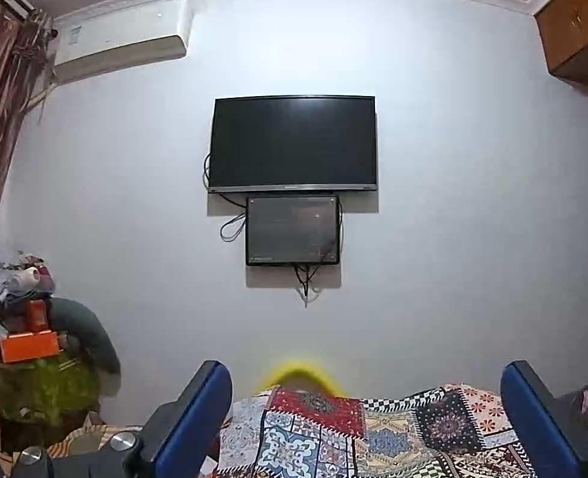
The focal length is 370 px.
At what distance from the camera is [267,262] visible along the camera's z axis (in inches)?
60.93

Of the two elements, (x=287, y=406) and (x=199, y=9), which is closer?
(x=287, y=406)

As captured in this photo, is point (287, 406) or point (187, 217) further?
point (187, 217)

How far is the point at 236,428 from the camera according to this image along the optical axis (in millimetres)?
747

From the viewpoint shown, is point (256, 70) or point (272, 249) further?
point (256, 70)

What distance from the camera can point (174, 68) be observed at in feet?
5.586

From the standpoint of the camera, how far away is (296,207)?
5.091ft

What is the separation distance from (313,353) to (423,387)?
0.548 m

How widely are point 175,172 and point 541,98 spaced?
6.398 ft

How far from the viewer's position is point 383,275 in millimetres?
1585

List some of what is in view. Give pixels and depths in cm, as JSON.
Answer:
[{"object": "wall-mounted TV", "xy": [293, 142], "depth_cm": 157.2}, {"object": "patchwork bedspread", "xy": [365, 454], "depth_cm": 70.9}]

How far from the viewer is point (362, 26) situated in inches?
65.57

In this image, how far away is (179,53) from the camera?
1.703 m

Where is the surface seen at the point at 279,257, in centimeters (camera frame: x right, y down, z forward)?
(-6.2, 7.8, 154.4)

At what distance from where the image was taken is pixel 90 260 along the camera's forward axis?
5.434 feet

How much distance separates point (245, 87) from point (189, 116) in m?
0.297

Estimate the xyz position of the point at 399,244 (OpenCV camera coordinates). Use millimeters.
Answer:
(468, 20, 1591)

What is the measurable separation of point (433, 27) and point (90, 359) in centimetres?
240.3
